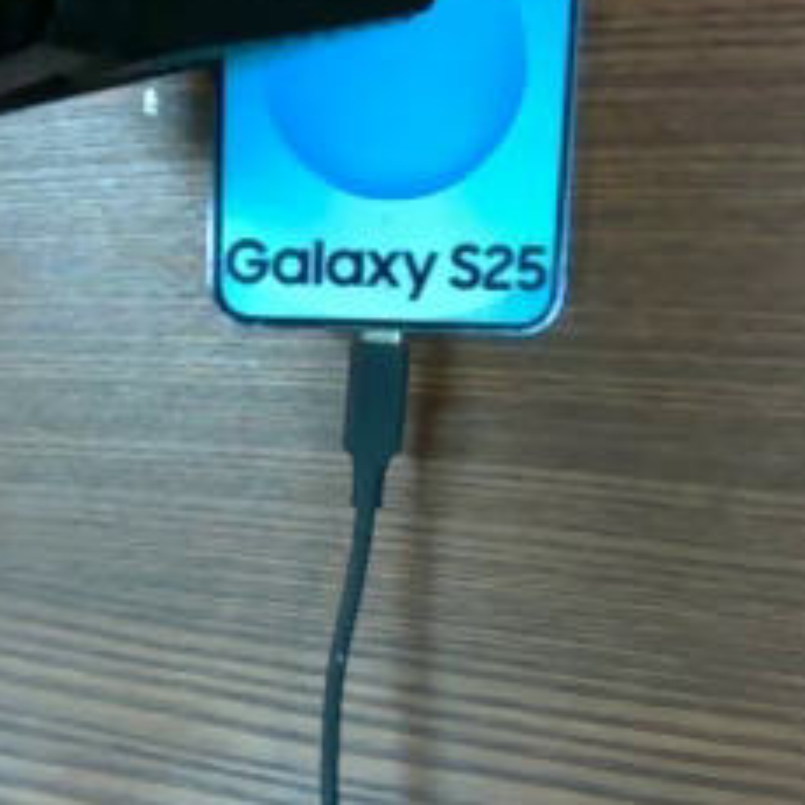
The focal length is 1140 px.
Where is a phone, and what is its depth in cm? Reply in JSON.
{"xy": [393, 124], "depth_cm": 22.9}
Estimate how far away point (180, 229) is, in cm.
26.3
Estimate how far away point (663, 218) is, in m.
0.221
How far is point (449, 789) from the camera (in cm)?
25.5
